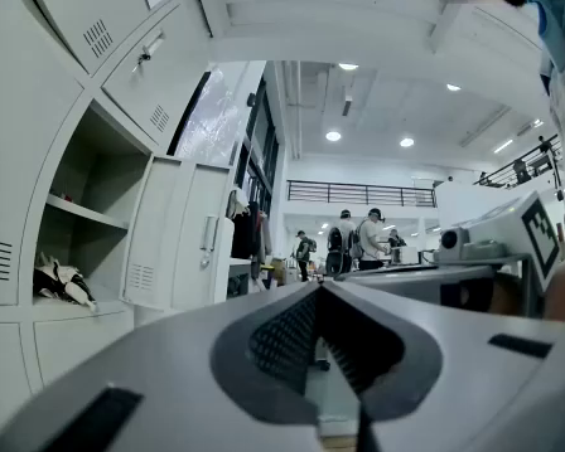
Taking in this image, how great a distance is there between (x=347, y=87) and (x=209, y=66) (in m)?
3.438

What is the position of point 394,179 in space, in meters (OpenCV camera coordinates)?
(2.928, -1.172, 4.344)

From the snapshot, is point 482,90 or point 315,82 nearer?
point 482,90

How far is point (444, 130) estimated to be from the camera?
3.147m

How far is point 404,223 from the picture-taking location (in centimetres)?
425.1

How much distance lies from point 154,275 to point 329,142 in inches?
196.71

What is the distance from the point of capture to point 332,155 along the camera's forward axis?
4.739 metres

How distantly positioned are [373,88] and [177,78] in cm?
380.2

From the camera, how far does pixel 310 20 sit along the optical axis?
857 millimetres

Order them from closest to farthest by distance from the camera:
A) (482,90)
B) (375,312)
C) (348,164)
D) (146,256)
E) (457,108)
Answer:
(375,312)
(146,256)
(482,90)
(457,108)
(348,164)

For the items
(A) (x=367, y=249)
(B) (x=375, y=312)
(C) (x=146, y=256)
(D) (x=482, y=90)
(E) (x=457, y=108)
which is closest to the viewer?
(B) (x=375, y=312)

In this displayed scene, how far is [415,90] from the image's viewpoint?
2.484 m

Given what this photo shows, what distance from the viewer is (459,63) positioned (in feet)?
2.475

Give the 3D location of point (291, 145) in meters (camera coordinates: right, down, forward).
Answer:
(0.212, -2.145, 4.765)

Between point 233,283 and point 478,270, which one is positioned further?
point 233,283

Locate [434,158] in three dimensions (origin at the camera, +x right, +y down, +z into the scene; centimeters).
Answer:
(422.6, -179.3, 403.5)

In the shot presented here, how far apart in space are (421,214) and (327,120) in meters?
3.407

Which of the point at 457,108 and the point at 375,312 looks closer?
the point at 375,312

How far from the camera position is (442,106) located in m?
2.584

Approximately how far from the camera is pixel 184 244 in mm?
491

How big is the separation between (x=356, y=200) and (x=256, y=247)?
3.189m

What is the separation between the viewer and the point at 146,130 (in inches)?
17.39

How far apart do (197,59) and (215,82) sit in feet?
0.658
